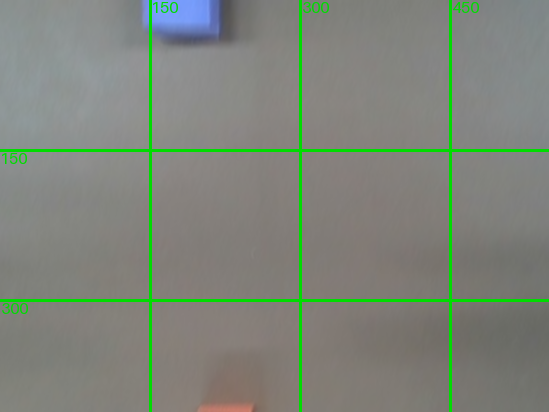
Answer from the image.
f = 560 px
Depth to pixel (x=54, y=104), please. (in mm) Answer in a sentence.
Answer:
Seen from the camera, pixel (x=54, y=104) lies at a depth of 568 mm.
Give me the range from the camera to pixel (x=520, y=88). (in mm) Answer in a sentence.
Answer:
From where the picture was taken, pixel (x=520, y=88) is about 552 mm away.
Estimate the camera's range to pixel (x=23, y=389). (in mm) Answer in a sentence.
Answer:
Measured from the camera, pixel (x=23, y=389) is 615 mm away.
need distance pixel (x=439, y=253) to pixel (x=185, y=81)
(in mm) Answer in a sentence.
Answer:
distance from pixel (x=439, y=253) to pixel (x=185, y=81) is roughly 311 mm
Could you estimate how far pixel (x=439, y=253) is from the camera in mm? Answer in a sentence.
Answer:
The depth of pixel (x=439, y=253) is 578 mm.
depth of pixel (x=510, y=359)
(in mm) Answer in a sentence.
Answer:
Pixel (x=510, y=359) has a depth from the camera of 591 mm.
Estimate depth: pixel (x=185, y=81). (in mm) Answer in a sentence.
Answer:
As far as I can tell, pixel (x=185, y=81) is 562 mm from the camera.
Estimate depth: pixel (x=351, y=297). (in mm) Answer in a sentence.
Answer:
The camera depth at pixel (x=351, y=297) is 587 mm.
